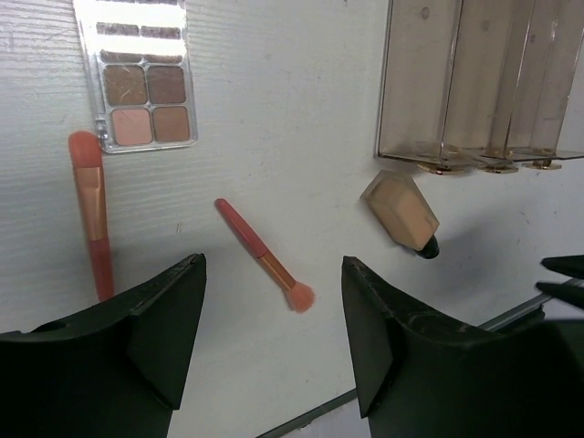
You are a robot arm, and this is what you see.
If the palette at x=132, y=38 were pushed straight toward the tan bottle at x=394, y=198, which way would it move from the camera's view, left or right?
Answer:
right
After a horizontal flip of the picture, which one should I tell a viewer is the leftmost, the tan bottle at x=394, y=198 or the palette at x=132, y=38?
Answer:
the tan bottle
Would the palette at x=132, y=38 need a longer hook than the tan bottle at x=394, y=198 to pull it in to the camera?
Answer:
no
